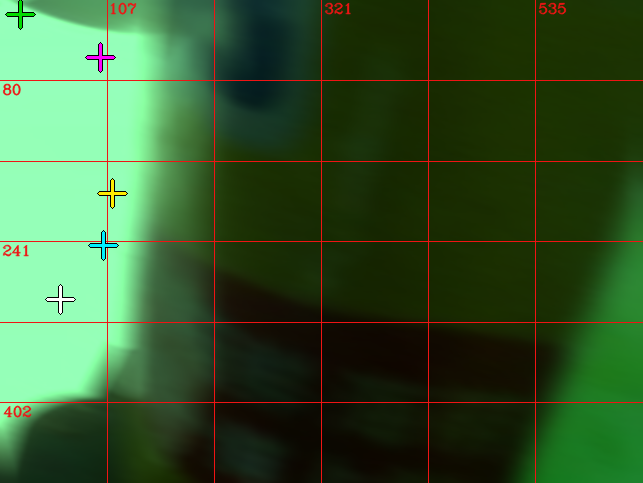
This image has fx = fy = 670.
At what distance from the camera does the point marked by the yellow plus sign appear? Estimated at 0.218 metres.
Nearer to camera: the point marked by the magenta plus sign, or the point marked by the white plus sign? That's the point marked by the white plus sign.
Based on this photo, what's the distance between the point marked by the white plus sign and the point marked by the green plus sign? ~0.088 metres
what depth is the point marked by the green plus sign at Roughly 0.201 metres.
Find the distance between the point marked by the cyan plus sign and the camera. Approximately 0.210 metres.
